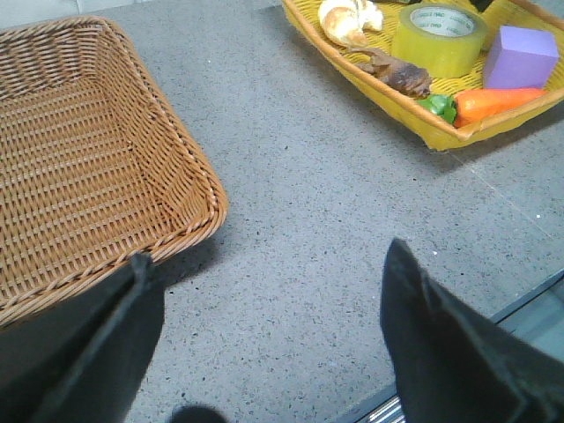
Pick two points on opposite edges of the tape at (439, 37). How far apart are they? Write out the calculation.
Real span ≈ 10.4 cm
Edges: (398, 23), (478, 54)
Apparent span = √((478 − 398)² + (54 − 23)²) = 86 px
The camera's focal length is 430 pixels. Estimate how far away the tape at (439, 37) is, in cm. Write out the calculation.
Depth = focal length × real span / apparent span = 430 × 10.4 / 86 = 52.0 cm
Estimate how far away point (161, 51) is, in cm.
58.1
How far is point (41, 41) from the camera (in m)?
0.470
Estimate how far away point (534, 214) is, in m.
0.413
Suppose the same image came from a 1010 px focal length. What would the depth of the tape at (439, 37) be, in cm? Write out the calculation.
Depth = focal length × real span / apparent span = 1010 × 10.4 / 86 = 122.1 cm
